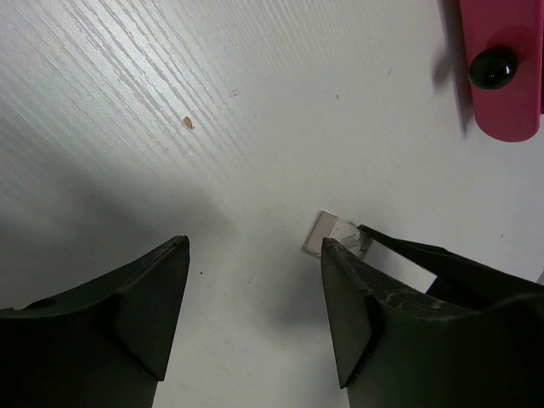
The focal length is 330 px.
Comparing how far point (x=483, y=200) and point (x=20, y=154) are from the camera, the farther is point (x=483, y=200).
The camera sees point (x=223, y=240) at a depth of 197 mm.
Going straight from point (x=475, y=256) to point (x=223, y=240) covers 419 mm.
In camera coordinates, point (x=82, y=160) has a depth of 140 mm.
